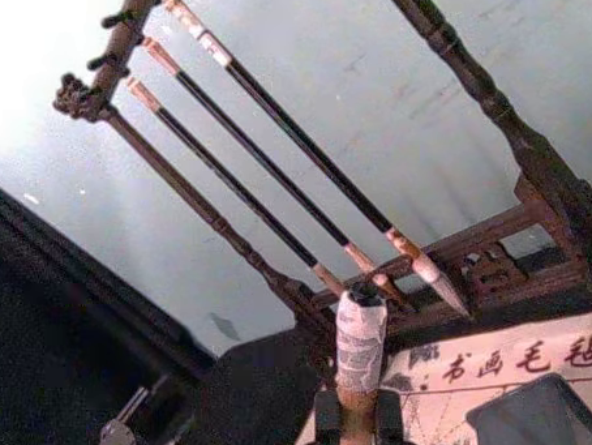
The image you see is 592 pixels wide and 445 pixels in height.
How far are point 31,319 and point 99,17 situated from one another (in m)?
0.623

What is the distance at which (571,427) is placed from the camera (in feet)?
0.657

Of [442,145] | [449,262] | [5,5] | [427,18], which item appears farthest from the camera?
[5,5]

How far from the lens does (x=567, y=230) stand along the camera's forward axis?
0.792ft

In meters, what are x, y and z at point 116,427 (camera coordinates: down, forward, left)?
(0.183, 0.462, 0.159)

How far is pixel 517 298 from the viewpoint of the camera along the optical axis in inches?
12.03

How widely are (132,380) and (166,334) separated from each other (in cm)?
10.4

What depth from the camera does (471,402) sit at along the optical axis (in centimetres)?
34.4

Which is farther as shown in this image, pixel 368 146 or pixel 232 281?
pixel 232 281

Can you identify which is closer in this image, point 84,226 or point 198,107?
point 198,107

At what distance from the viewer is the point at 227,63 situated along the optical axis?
292mm

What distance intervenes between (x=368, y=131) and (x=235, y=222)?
0.254 meters

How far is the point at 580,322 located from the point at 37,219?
0.933 meters

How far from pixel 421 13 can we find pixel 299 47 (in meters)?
0.205

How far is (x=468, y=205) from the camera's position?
43.4 cm

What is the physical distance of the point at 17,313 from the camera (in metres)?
0.934

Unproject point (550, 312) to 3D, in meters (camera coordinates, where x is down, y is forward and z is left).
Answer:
(0.063, 0.346, -0.179)

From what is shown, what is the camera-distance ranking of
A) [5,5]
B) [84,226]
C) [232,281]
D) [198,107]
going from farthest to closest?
[84,226] > [232,281] > [5,5] > [198,107]

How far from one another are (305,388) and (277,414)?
4.7 cm

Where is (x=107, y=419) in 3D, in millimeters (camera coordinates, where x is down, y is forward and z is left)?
(362, 952, 344)

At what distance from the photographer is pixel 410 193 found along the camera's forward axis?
0.462 m

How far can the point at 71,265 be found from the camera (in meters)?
0.970
